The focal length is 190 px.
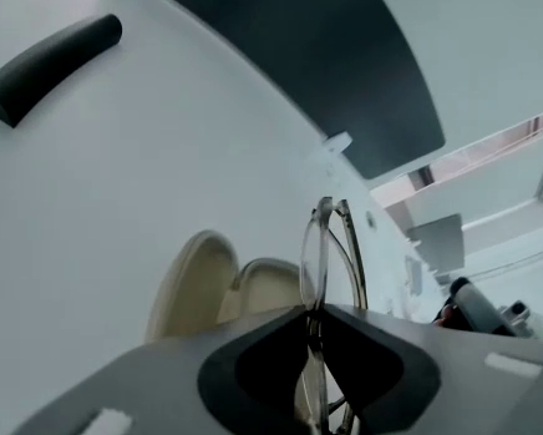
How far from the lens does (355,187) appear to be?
0.458 metres

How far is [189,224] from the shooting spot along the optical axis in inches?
7.09

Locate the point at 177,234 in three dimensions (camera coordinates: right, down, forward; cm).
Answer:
(-8.6, 1.6, 17.0)

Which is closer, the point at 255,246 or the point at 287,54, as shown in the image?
the point at 255,246

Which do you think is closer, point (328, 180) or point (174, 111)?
point (174, 111)

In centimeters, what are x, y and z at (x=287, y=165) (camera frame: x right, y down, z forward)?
(2.4, -8.5, 30.0)

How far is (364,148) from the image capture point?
0.397m

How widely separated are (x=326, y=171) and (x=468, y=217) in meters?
1.179

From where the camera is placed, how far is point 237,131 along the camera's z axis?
0.826 feet

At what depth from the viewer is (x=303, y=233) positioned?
0.277 m

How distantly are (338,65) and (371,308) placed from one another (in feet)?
1.606

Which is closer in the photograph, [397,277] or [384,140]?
[384,140]

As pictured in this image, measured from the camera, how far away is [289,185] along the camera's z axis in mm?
289

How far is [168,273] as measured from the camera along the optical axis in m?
0.155

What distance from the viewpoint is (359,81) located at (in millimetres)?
278

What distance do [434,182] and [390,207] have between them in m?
0.257

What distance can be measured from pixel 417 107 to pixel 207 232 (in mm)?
431
